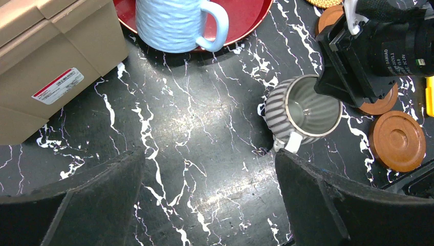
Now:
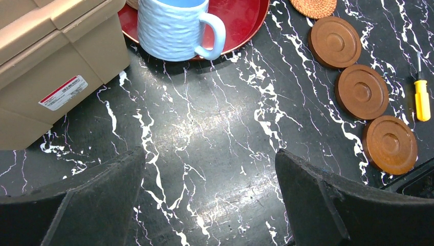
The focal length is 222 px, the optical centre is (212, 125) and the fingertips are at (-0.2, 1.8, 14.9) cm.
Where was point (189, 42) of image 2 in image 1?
[190, 32]
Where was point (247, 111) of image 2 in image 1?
[251, 106]
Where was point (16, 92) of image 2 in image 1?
[6, 86]
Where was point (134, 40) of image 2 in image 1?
[133, 30]
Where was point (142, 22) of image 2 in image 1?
[140, 11]
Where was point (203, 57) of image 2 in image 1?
[205, 48]
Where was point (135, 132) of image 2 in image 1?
[134, 127]
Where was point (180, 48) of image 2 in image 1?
[180, 39]
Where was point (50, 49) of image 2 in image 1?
[40, 41]
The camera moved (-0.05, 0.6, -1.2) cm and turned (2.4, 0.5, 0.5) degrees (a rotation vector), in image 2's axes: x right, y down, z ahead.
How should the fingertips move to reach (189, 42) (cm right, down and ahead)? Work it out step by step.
Same point in image 1: (190, 32)
Lens distortion: small
Without the rotation = (190, 32) rotated by (-2.4, -0.5, -0.5) degrees = (188, 43)
Disparity in x = 188 − 189 = -1 px, too small to triangulate
Estimated depth ≈ 31.3 cm
Right of the camera = (x − centre x) × depth / focal length = (189 − 212) × 31.3 / 222 = -3.2 cm
Down from the camera = (y − centre y) × depth / focal length = (42 − 125) × 31.3 / 222 = -11.7 cm
From the fingertips = (right, down, depth) − fingertips = (-3.2, -11.7, 31.3) − (-0.2, 1.8, 14.9) = (-3.0, -13.5, 16.4) cm
Is that point where the fingertips would close? no
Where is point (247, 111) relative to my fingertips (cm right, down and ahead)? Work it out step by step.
Same point in image 1: (251, 106)
Lens distortion: small
Without the rotation = (251, 106) rotated by (-2.4, -0.5, -0.5) degrees = (249, 115)
Disparity in y = 115 − 111 = 4 px, too small to triangulate
Estimated depth ≈ 37.9 cm
Right of the camera = (x − centre x) × depth / focal length = (247 − 212) × 37.9 / 222 = 6.0 cm
Down from the camera = (y − centre y) × depth / focal length = (111 − 125) × 37.9 / 222 = -2.4 cm
From the fingertips = (right, down, depth) − fingertips = (6.0, -2.4, 37.9) − (-0.2, 1.8, 14.9) = (6.2, -4.2, 23.0) cm
Is that point where the fingertips would close? no
